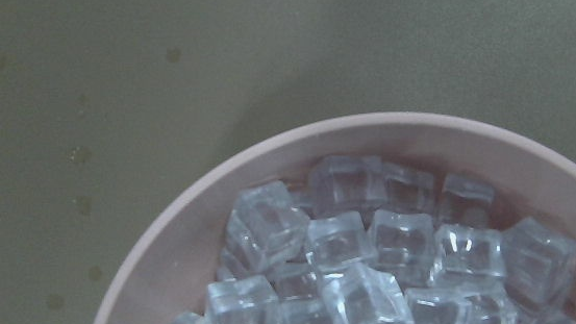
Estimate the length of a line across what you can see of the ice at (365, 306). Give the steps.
Physical size ≈ 2.7 cm
Edge pixels: (333, 321), (400, 291)
Apparent size = sqrt((400 - 333)^2 + (321 - 291)^2) = 73 px
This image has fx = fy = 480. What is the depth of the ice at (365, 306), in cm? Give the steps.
Depth = focal length * physical size / apparent size = 480 * 2.7 / 73 = 17.8 cm
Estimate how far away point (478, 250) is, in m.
0.18
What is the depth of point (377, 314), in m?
0.18
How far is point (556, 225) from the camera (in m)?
0.18
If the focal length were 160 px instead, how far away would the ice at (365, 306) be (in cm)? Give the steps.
Depth = focal length * physical size / apparent size = 160 * 2.7 / 73 = 5.9 cm
